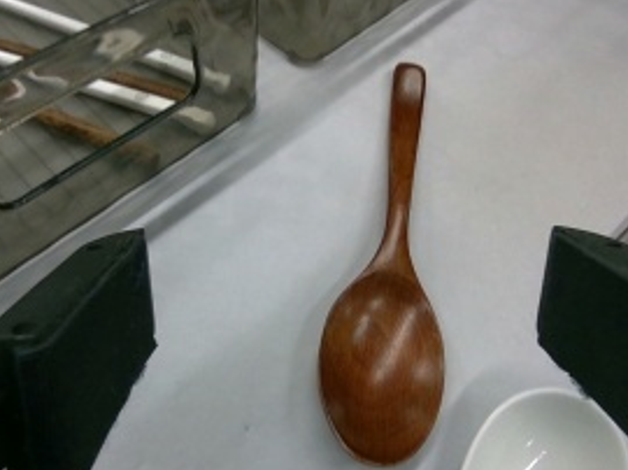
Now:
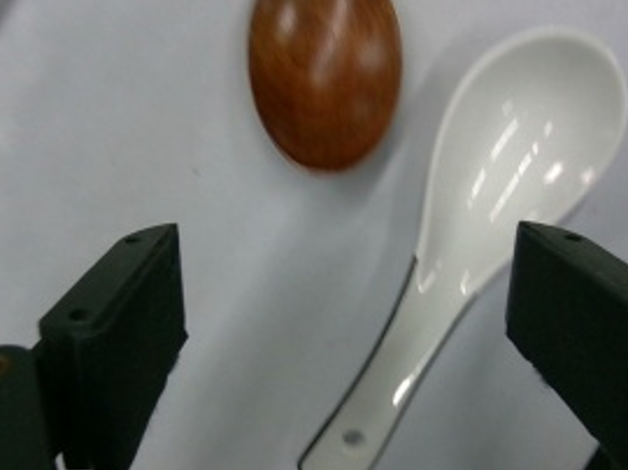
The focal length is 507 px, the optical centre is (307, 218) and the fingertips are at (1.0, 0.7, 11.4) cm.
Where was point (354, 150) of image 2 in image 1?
[396, 448]
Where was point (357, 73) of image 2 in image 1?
[406, 382]
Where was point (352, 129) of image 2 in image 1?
[394, 429]
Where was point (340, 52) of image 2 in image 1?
[396, 362]
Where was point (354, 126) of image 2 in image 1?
[397, 427]
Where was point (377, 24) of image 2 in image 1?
[427, 348]
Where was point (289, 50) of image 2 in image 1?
[354, 348]
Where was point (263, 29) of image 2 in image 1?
[338, 326]
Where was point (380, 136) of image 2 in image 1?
[421, 442]
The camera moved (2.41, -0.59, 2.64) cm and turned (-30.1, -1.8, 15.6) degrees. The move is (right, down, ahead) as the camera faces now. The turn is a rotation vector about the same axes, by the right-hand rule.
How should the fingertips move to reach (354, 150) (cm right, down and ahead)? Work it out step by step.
Same point in image 1: (396, 448)
Lens distortion: small
Without the rotation = (396, 448) rotated by (30.1, 1.8, -15.6) degrees = (425, 139)
Parallax in x = 425 - 354 = 71 px
Pixels from centre = 425 - 307 = 118 px
Depth = (focal length * move right - pixels from centre * move ahead) / parallax = (507 * 2.41 - 118 * 2.64) / 71 = (1221.87 - 311.52) / 71 = 910.35 / 71 = 12.8 cm
Right of the camera = (x - centre x) * depth / focal length = (354 - 307) * 12.8 / 507 = 1.2 cm
Down from the camera = (y - centre y) * depth / focal length = (150 - 218) * 12.8 / 507 = -1.7 cm
Offset = (right, down, depth) - fingertips = (1.2, -1.7, 12.8) - (1.0, 0.7, 11.4) = (0.2, -2.4, 1.4) cm
Between the fingers? no
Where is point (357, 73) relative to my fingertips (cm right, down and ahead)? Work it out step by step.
Same point in image 1: (406, 382)
Lens distortion: small
Without the rotation = (406, 382) rotated by (30.1, 1.8, -15.6) degrees = (425, 77)
Parallax in x = 425 - 357 = 68 px
Pixels from centre = 425 - 307 = 118 px
Depth = (focal length * move right - pixels from centre * move ahead) / parallax = (507 * 2.41 - 118 * 2.64) / 68 = (1221.87 - 311.52) / 68 = 910.35 / 68 = 13.4 cm
Right of the camera = (x - centre x) * depth / focal length = (357 - 307) * 13.4 / 507 = 1.3 cm
Down from the camera = (y - centre y) * depth / focal length = (73 - 218) * 13.4 / 507 = -3.8 cm
Offset = (right, down, depth) - fingertips = (1.3, -3.8, 13.4) - (1.0, 0.7, 11.4) = (0.3, -4.5, 2.0) cm
Between the fingers? no
